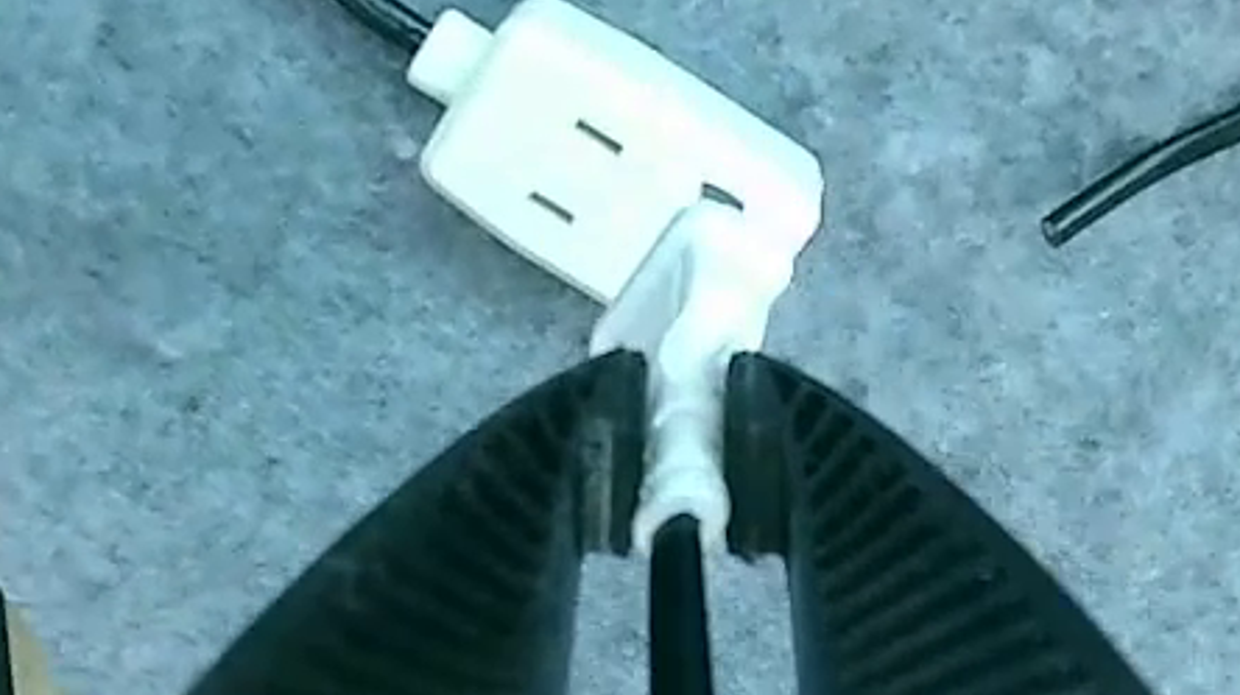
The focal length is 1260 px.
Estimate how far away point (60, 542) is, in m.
0.205
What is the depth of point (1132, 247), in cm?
18.9
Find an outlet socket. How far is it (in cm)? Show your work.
Location: (587, 163)
Edges: (536, 266), (668, 62)
Span in the image = √((668 − 536)² + (266 − 62)²) = 243 px
Real span ≈ 3.3 cm
Distance from the camera = focal length × real span / span in the image = 1260 × 3.3 / 243 = 17.1 cm
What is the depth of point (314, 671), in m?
0.084
